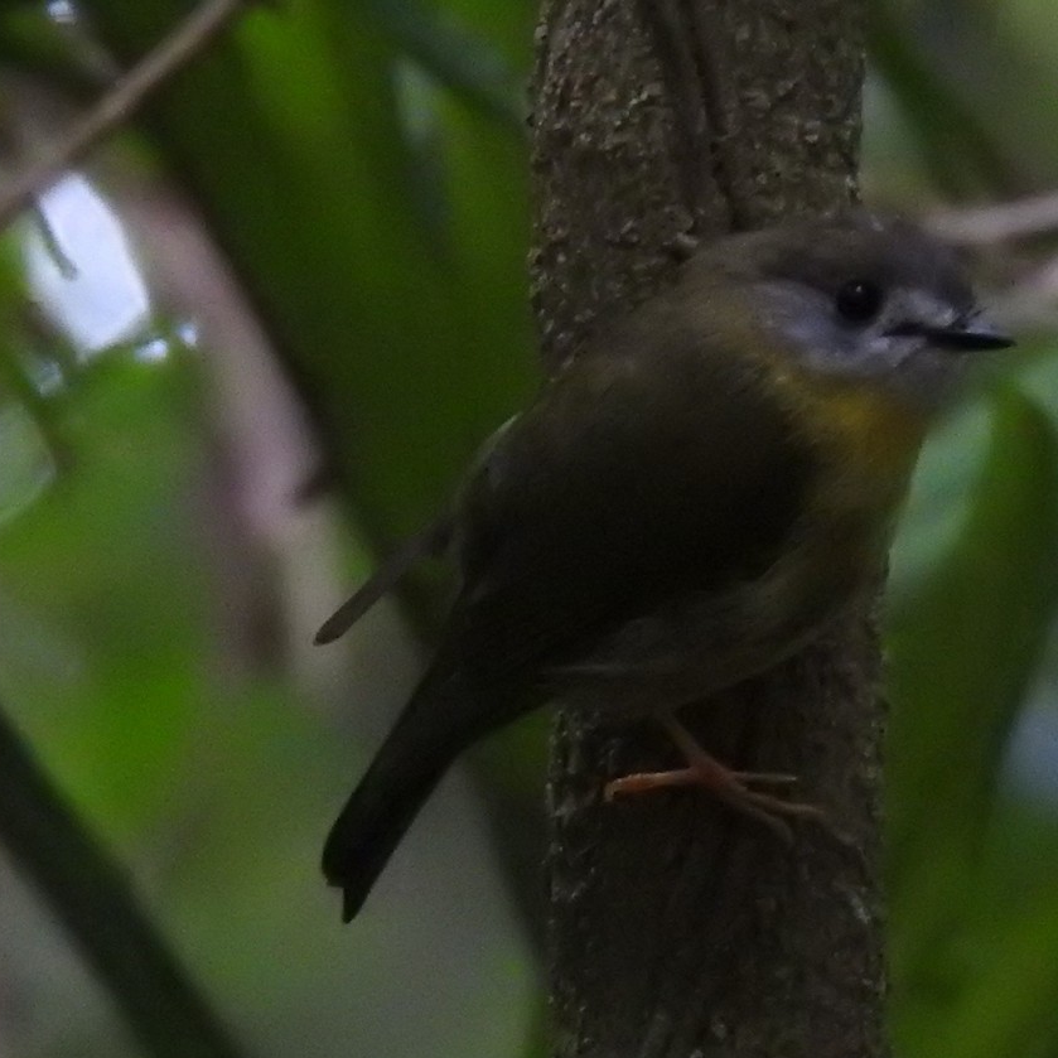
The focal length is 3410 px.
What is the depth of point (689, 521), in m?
0.476
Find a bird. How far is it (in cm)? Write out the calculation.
Location: (680, 506)
Opposite edges: (323, 869), (940, 245)
Apparent size = √((940 - 323)² + (869 - 245)²) = 878 px
True size ≈ 12.3 cm
Distance = focal length × true size / apparent size = 3410 × 12.3 / 878 = 47.8 cm
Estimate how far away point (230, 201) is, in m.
0.529
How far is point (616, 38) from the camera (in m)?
0.478
